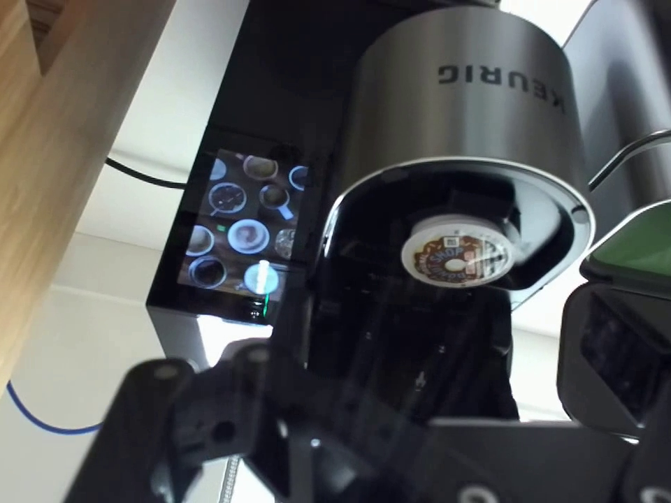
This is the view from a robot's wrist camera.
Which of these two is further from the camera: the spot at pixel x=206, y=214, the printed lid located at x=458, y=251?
spot at pixel x=206, y=214
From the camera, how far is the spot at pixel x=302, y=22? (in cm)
38.0
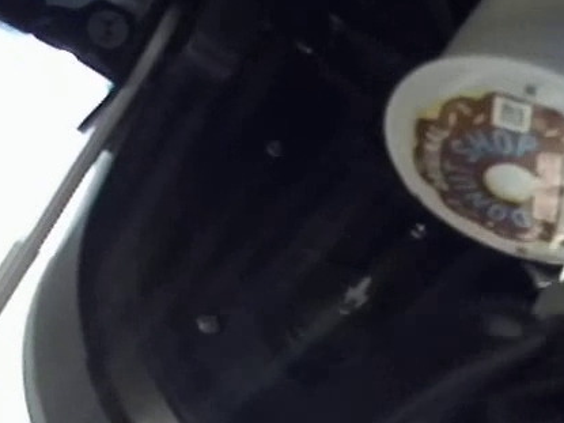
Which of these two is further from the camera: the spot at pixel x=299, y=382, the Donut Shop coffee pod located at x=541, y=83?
spot at pixel x=299, y=382
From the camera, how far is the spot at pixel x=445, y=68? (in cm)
16.3
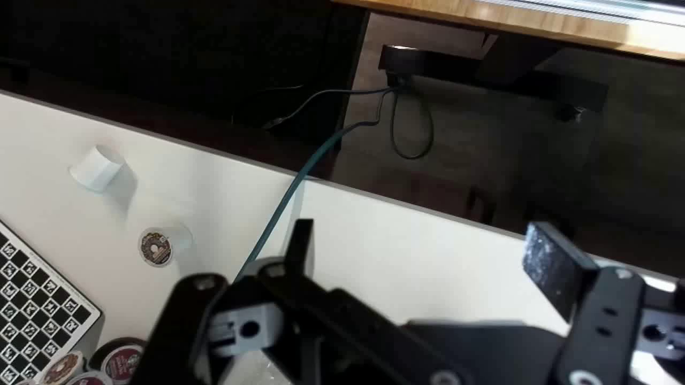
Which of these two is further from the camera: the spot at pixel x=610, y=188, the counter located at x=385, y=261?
spot at pixel x=610, y=188
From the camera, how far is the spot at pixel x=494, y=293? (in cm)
44.1
